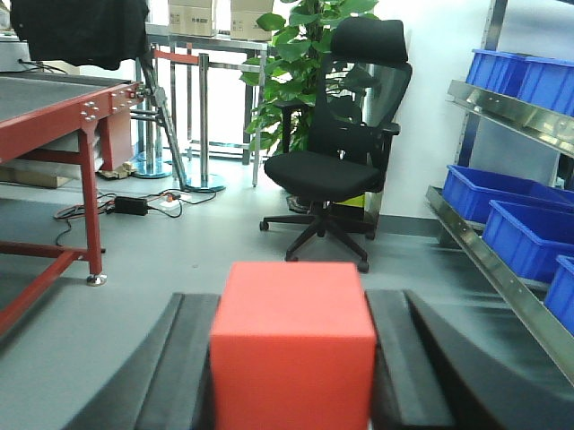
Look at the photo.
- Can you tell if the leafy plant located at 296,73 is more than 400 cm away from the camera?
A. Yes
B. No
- B.
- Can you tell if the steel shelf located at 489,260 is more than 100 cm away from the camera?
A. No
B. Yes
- B.
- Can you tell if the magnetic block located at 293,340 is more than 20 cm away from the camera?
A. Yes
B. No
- B.
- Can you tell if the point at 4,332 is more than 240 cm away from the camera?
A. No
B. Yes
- A.
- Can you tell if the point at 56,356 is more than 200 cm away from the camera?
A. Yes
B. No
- B.
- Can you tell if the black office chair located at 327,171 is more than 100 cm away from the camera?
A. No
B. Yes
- B.
